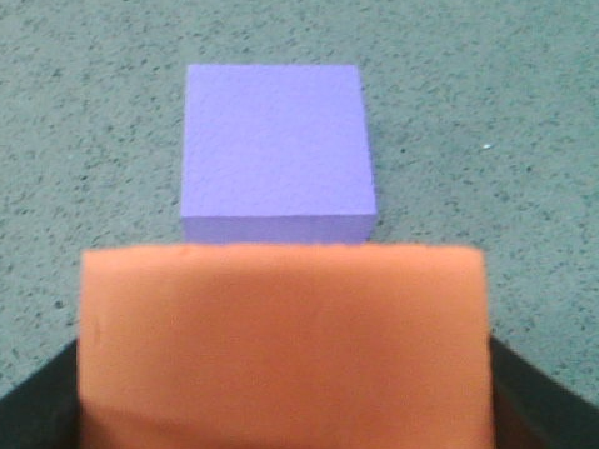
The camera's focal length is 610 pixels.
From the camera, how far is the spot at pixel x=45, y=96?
10.8 inches

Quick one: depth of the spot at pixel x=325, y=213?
7.4 inches

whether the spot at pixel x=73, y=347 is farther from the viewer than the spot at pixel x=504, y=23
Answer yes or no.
No

